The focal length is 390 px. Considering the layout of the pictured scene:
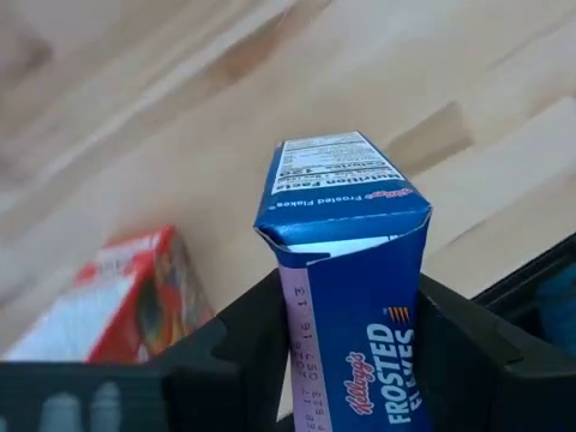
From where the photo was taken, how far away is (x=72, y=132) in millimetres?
221

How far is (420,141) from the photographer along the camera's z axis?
0.775 feet

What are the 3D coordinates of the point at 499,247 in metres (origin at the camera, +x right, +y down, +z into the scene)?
(0.151, 0.023, 0.265)

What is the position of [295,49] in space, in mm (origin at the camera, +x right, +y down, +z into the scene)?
(5, -92, 215)

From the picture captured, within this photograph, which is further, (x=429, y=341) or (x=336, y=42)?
(x=336, y=42)

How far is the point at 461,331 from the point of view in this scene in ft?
0.221

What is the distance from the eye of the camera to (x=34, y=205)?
0.233m

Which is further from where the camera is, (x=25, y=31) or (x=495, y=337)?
(x=25, y=31)

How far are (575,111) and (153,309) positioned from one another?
275 mm

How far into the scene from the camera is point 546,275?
0.271m

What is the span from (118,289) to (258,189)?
0.100 meters

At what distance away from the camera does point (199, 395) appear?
4.3 cm

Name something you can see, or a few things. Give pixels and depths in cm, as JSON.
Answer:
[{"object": "blue cereal box", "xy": [342, 312], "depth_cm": 8.7}]

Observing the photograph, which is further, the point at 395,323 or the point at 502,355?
the point at 395,323

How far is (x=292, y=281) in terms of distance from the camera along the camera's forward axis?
8.7cm

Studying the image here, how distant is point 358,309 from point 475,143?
0.645 feet

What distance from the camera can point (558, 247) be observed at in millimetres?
268

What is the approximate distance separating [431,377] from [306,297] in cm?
3.2
